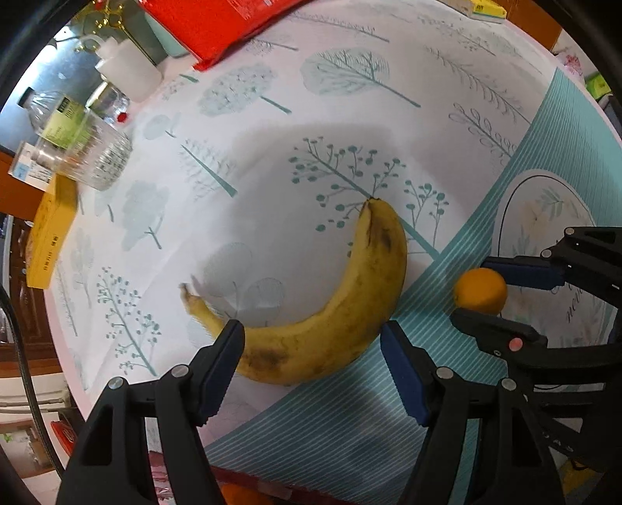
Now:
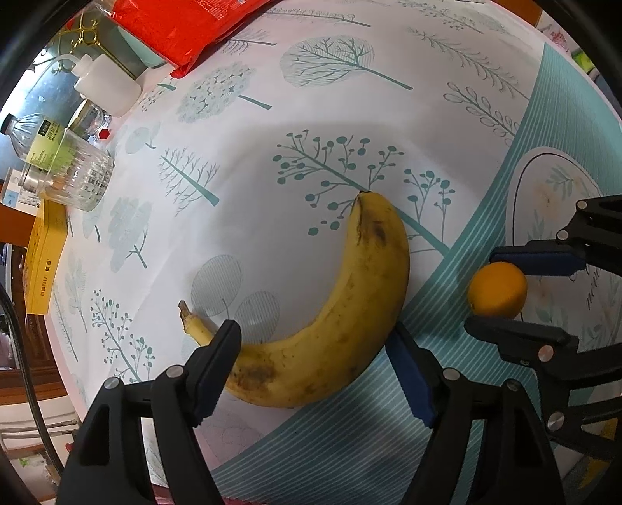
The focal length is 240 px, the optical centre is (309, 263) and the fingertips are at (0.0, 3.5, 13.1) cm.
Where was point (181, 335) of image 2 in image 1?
[187, 316]
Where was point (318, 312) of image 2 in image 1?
[326, 303]
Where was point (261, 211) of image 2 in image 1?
[274, 206]
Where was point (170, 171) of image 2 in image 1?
[189, 160]
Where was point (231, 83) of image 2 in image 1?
[254, 83]
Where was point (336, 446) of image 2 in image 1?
[325, 426]
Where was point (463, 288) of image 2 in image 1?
[449, 289]
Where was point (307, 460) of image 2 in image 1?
[297, 438]
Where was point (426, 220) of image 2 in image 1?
[420, 226]
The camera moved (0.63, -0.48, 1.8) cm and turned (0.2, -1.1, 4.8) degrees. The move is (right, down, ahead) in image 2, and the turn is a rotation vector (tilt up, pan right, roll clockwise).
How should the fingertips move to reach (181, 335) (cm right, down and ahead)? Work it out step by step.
Same point in image 1: (187, 316)
Lens distortion: too large to triangulate
Estimated depth ≈ 14.5 cm
Right of the camera ≈ -9.0 cm
Down from the camera ≈ 5.1 cm
From the fingertips = (right, down, depth) − fingertips = (-9.0, 5.1, 14.5) − (0.0, 3.5, 13.1) = (-9.0, 1.6, 1.4) cm
Would the fingertips close on that exact spot? no
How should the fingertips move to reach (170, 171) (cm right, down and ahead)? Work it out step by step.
Same point in image 1: (189, 160)
Lens distortion: too large to triangulate
Estimated depth ≈ 16.8 cm
Right of the camera ≈ -11.9 cm
Down from the camera ≈ -7.8 cm
From the fingertips = (right, down, depth) − fingertips = (-11.9, -7.8, 16.8) − (0.0, 3.5, 13.1) = (-11.9, -11.3, 3.7) cm
Would the fingertips close on that exact spot? no
